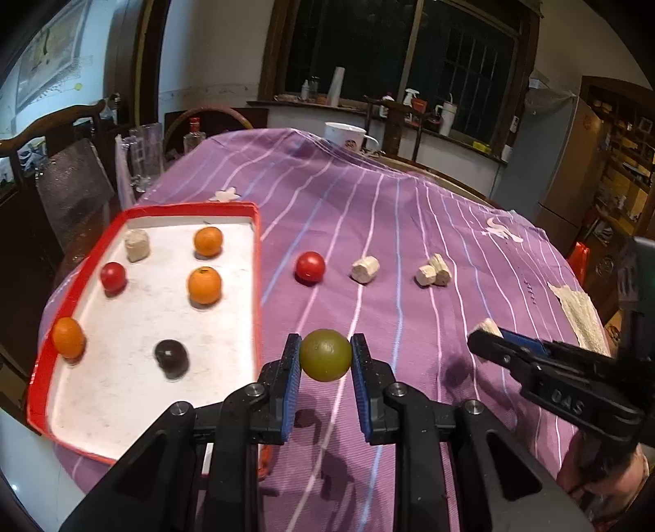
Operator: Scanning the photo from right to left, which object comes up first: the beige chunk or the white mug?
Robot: the white mug
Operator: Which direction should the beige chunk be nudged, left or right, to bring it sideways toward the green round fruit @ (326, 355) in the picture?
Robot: right
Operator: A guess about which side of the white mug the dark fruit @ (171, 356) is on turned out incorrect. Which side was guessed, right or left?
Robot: right
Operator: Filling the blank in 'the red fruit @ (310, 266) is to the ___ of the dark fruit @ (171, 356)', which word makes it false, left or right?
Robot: left
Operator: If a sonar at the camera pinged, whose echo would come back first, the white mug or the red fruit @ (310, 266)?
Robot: the red fruit
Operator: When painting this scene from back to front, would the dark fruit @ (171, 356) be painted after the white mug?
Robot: yes
